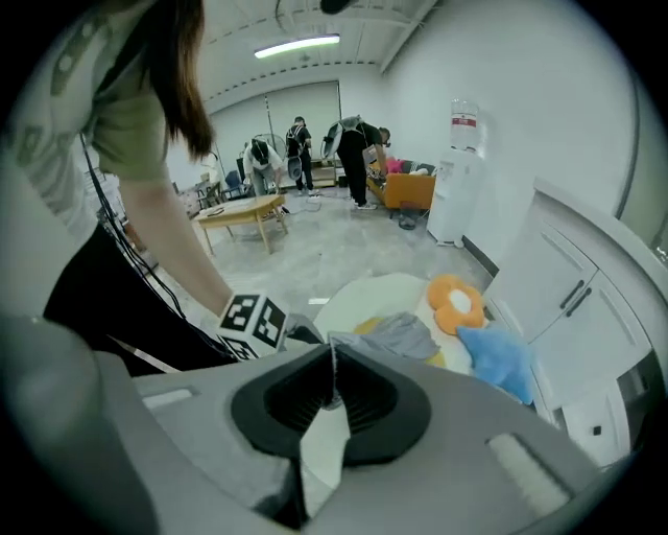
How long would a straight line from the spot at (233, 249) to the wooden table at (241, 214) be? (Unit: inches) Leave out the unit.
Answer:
18.6
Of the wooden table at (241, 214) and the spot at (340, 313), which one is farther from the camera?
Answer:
wooden table at (241, 214)
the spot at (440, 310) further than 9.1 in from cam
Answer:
yes
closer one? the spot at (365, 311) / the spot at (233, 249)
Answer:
spot at (365, 311)
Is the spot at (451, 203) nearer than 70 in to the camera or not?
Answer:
yes
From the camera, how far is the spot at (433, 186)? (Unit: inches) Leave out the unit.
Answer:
58.3
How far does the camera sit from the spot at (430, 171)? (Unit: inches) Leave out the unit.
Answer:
63.5
